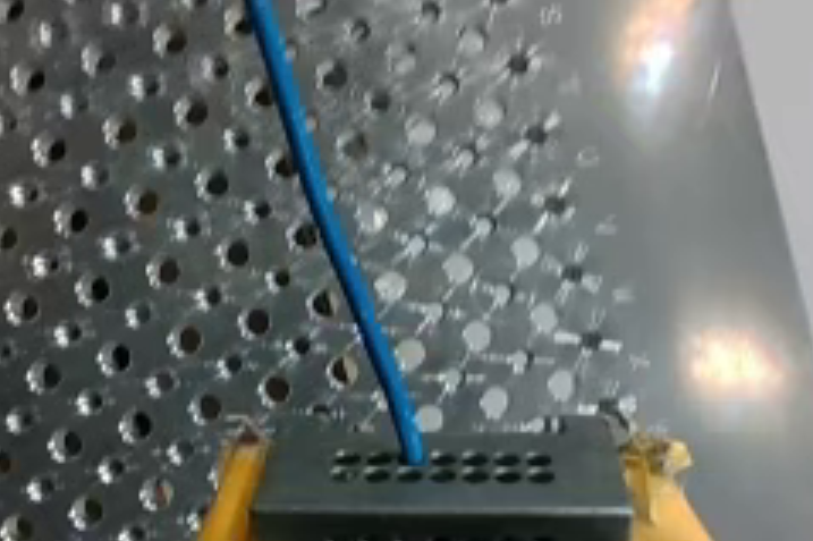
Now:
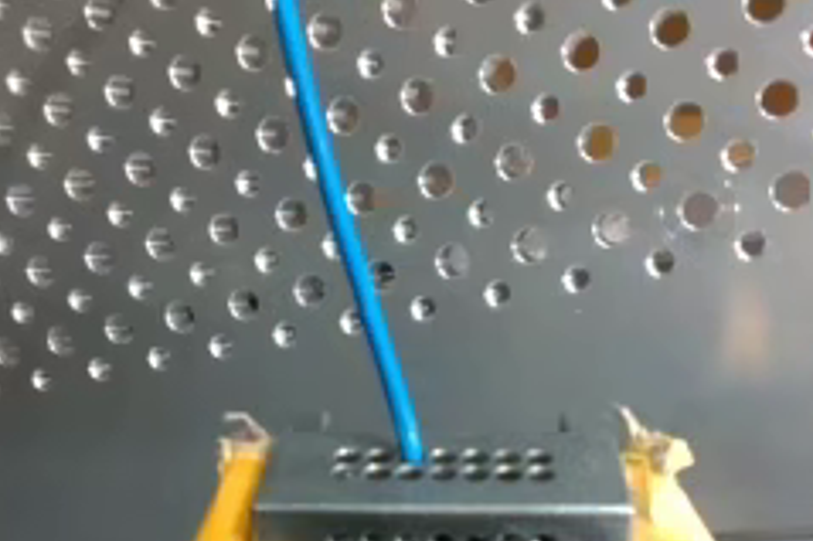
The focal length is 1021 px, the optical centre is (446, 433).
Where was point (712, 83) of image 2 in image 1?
out of view
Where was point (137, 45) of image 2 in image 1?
out of view
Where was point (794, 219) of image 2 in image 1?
out of view
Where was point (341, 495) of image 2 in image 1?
moved
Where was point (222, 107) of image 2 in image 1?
out of view
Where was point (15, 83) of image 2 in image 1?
out of view
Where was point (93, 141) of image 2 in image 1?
out of view
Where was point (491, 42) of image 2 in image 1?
out of view
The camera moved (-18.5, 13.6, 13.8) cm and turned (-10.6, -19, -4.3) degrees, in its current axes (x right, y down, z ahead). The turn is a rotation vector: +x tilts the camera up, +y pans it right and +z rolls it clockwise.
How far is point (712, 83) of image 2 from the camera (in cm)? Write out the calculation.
Same point in image 1: out of view, so can't triangulate
Estimated depth ~ 24.5 cm
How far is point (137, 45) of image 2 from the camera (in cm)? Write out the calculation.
Same point in image 1: out of view, so can't triangulate
Estimated depth ~ 28.7 cm
